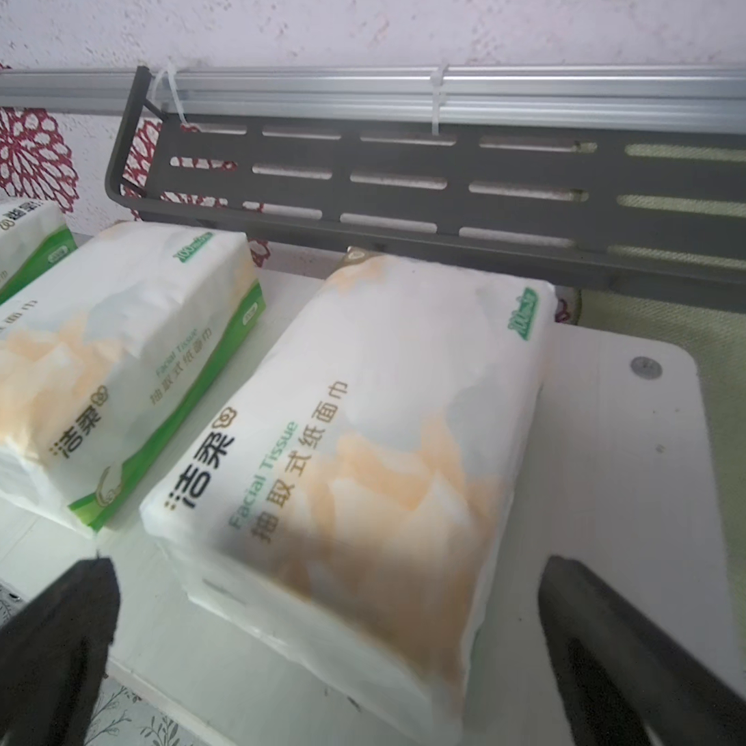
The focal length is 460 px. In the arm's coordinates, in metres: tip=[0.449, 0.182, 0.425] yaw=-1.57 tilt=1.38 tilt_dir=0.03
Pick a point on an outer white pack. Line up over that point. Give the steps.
Outer white pack: pixel (326, 519)
Spot straight below the gripper: (332, 600)
Offset right in the image ~ -0.001 m
Offset up in the image ~ 0.017 m
Image right, in the arm's axes = (cos(yaw), sin(yaw)) = (cos(-1.57), sin(-1.57)) = (0.001, -1.000)
Image up, in the arm's axes = (-sin(yaw), cos(yaw)) = (1.000, 0.001)
Move = offset right * image right + offset up * image up = -0.001 * (0.001, -1.000) + 0.017 * (1.000, 0.001) = (0.017, 0.001) m
New position = tip + move = (0.449, 0.182) + (0.017, 0.001) = (0.466, 0.183) m
Distance to move = sqrt(0.017**2 + 0.001**2) = 0.017 m
Lined up already (within 0.02 m)? 0.017 < 0.02, so yes
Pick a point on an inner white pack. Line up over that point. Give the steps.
Inner white pack: pixel (52, 399)
Spot straight below the gripper: (332, 600)
Offset right in the image ~ -0.097 m
Offset up in the image ~ 0.066 m
Image right, in the arm's axes = (cos(yaw), sin(yaw)) = (cos(-1.57), sin(-1.57)) = (0.001, -1.000)
Image up, in the arm's axes = (-sin(yaw), cos(yaw)) = (1.000, 0.001)
Move = offset right * image right + offset up * image up = -0.097 * (0.001, -1.000) + 0.066 * (1.000, 0.001) = (0.066, 0.097) m
New position = tip + move = (0.449, 0.182) + (0.066, 0.097) = (0.515, 0.279) m
Distance to move = sqrt(0.066**2 + 0.097**2) = 0.117 m
Lined up already (within 0.02 m)? 0.117 >= 0.02, so no
